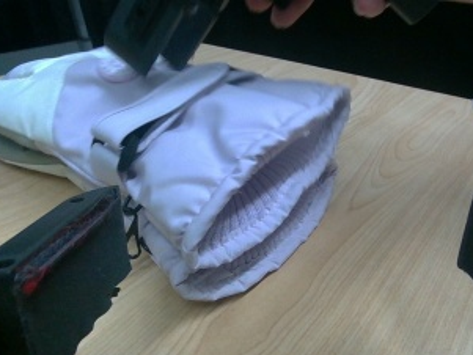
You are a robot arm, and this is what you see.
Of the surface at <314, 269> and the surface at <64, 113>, the surface at <314, 269> is lower.
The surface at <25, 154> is 1.6cm above the table.
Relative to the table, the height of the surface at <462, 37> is 4.5cm.
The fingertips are 5.8cm off the table.
